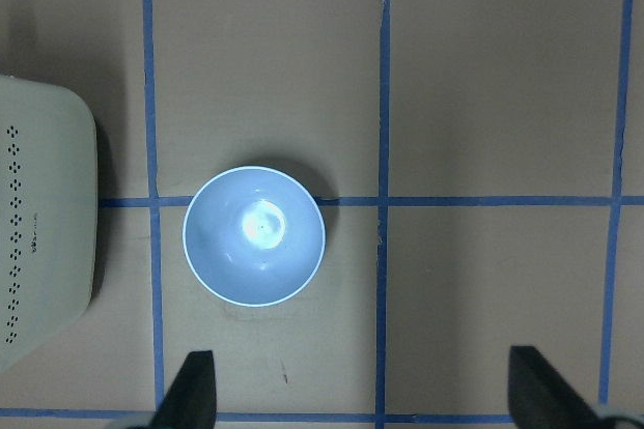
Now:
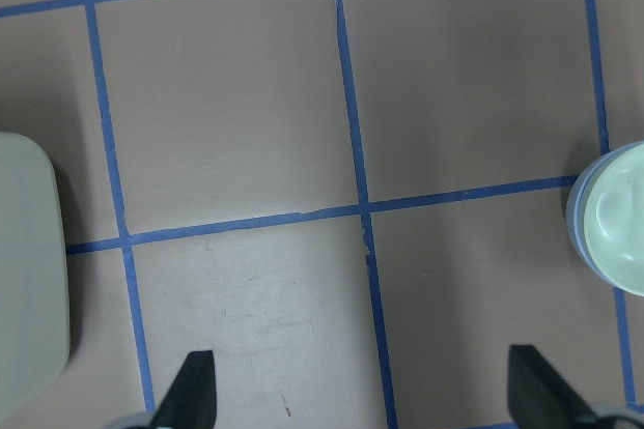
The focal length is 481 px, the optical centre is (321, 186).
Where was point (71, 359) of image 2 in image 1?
[90, 304]
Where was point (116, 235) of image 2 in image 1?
[146, 195]
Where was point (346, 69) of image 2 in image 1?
[384, 67]
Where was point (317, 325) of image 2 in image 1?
[323, 304]
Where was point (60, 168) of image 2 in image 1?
[101, 125]
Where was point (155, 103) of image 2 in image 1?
[198, 75]
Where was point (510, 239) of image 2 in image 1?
[514, 248]
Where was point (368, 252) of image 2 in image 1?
[381, 242]
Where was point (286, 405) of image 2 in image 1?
[285, 372]
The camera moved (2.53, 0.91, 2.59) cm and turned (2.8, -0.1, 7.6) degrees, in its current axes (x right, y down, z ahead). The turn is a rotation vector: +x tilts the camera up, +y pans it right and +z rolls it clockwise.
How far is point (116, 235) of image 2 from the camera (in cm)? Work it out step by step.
Same point in image 1: (146, 195)
Lens distortion: small
Corrected for the turn = (146, 195) rotated by (-2.8, 0.1, -7.6) degrees = (151, 242)
Parallax in x = 151 - 116 = 35 px
Pixels from centre = 151 - 321 = -170 px
Depth = (focal length × move right - pixels from centre × move ahead) / parallax = (481 × 2.53 - (-170) × 2.59) / 35 = (1216.93 - (-440.3)) / 35 = 1657.23 / 35 = 47.3 cm
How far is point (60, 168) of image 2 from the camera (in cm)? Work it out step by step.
Same point in image 1: (101, 125)
Lens distortion: small
Corrected for the turn = (101, 125) rotated by (-2.8, 0.1, -7.6) degrees = (98, 178)
Parallax in x = 98 - 60 = 38 px
Pixels from centre = 98 - 321 = -223 px
Depth = (focal length × move right - pixels from centre × move ahead) / parallax = (481 × 2.53 - (-223) × 2.59) / 38 = (1216.93 - (-577.57)) / 38 = 1794.5 / 38 = 47.2 cm
